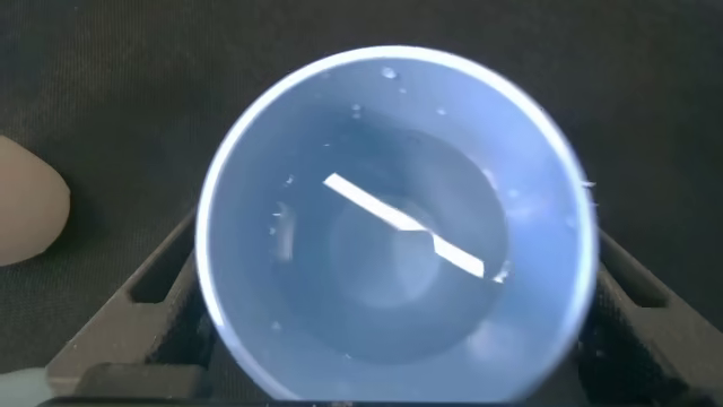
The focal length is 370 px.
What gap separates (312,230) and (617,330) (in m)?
0.08

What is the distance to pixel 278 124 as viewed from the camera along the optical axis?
3.39 inches

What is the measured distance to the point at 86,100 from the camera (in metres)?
0.20

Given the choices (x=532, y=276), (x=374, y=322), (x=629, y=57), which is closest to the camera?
(x=532, y=276)

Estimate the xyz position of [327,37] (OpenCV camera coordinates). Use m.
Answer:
(-0.017, -0.090, 0.195)

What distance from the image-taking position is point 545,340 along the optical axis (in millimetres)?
75

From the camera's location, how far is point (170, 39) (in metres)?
0.20

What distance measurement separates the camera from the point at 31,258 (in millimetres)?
184

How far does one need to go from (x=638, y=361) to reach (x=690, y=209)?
0.15 m

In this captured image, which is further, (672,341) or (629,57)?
(629,57)

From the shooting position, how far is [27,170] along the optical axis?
16.3 centimetres

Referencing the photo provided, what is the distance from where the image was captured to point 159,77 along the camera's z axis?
0.20 meters

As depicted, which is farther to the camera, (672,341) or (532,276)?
(532,276)

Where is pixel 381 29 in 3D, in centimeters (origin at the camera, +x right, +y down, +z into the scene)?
(1.2, -9.4, 19.4)

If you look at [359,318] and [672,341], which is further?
[359,318]

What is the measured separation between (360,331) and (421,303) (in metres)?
0.02

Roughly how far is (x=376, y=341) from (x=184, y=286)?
5.7cm

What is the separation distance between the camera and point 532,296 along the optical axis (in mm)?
88

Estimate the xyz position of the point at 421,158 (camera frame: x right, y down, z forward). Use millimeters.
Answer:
(19, -15, 113)

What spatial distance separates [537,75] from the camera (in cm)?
18.5

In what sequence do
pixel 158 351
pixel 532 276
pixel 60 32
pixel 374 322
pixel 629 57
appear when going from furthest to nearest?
pixel 60 32
pixel 629 57
pixel 374 322
pixel 532 276
pixel 158 351

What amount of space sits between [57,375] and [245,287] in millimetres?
36
